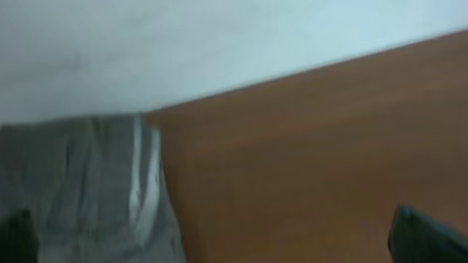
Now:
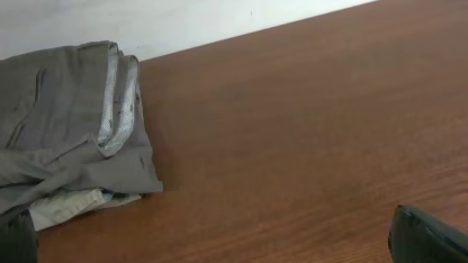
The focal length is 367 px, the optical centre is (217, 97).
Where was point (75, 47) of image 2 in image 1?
[102, 118]
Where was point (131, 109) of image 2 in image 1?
[156, 180]
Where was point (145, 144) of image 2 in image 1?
[173, 221]
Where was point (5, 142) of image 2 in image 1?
[45, 218]
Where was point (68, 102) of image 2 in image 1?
[98, 175]
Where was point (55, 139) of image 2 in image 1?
[91, 217]
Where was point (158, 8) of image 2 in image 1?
[173, 62]
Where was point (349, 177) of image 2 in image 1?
out of view
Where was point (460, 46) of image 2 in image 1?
[457, 117]
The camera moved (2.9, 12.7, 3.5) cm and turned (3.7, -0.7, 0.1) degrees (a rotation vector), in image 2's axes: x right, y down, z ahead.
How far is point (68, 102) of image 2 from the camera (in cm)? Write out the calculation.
Match in image 1: (98, 175)
Lens distortion: small
Without the rotation = (98, 175) rotated by (-3.7, 0.7, -0.1) degrees = (101, 200)
Parallax in y = 200 - 102 = 98 px
Pixels from centre = 200 - 97 = 103 px
Depth = (focal length · move down - pixels from centre · move ahead) / parallax = (367 · 12.7 - 103 · 3.5) / 98 = (4660.9 - 360.5) / 98 = 4300.4 / 98 = 43.9 cm
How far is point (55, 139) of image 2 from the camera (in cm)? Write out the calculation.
Match in image 1: (91, 217)
Lens distortion: small
Without the rotation = (91, 217) rotated by (-3.7, 0.7, -0.1) degrees = (93, 243)
Parallax in y = 243 - 139 = 104 px
Pixels from centre = 243 - 97 = 146 px
Depth = (focal length · move down - pixels from centre · move ahead) / parallax = (367 · 12.7 - 146 · 3.5) / 104 = (4660.9 - 511) / 104 = 4149.9 / 104 = 39.9 cm
